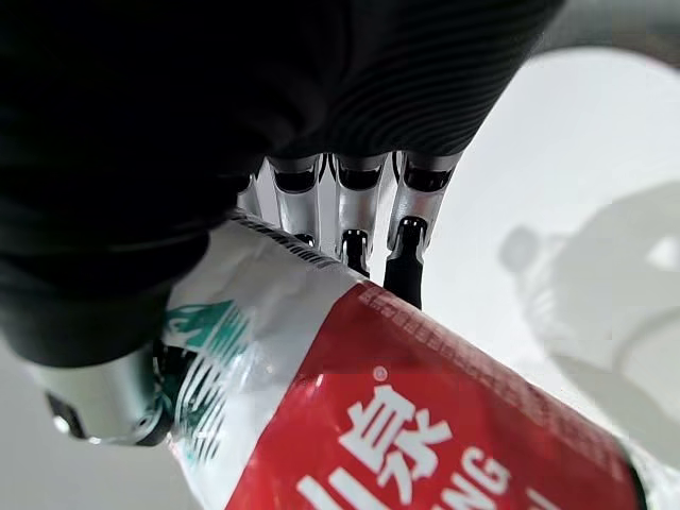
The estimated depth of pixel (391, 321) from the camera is 6.9 centimeters.
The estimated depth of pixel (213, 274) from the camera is 7.6 centimeters.
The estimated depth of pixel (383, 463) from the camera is 5.4 centimeters.
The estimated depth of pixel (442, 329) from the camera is 7.4 centimeters.
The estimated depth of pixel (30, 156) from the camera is 4.0 centimeters.
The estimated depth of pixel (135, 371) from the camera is 6.7 centimeters.
